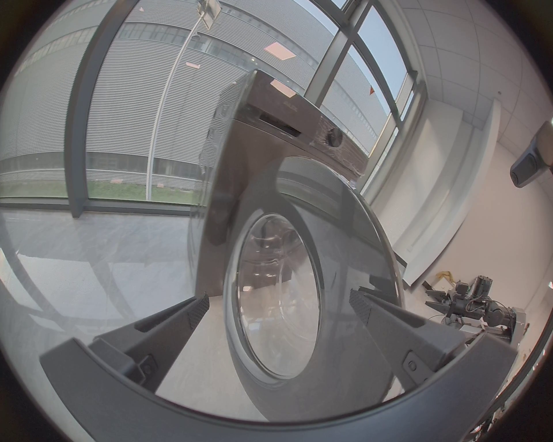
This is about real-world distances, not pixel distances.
| point-to-point distance point [176, 232]–point [145, 245] | 226 mm. |
| point [183, 220] z distance from camera | 988 mm. |
| point [397, 251]/point [145, 245] closer to camera | Point [145, 245]. |
| line length point [366, 114] to point [225, 351] | 2389 mm. |
| point [218, 192] depth estimate | 354 mm. |
| lens-to-point [225, 351] distance | 449 mm. |
| camera depth of point [176, 232] | 869 mm. |
| point [366, 114] depth estimate | 1376 mm. |
